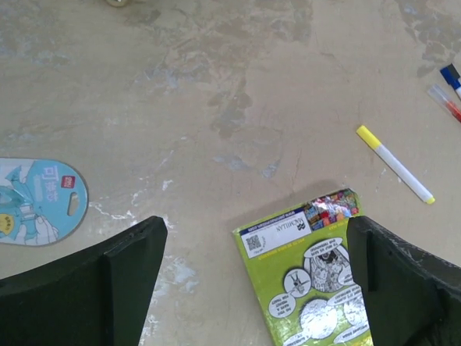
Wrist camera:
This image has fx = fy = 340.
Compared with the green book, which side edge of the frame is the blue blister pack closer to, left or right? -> left
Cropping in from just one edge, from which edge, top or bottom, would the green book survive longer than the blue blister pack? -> top
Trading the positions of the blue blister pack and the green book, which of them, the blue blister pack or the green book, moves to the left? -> the green book
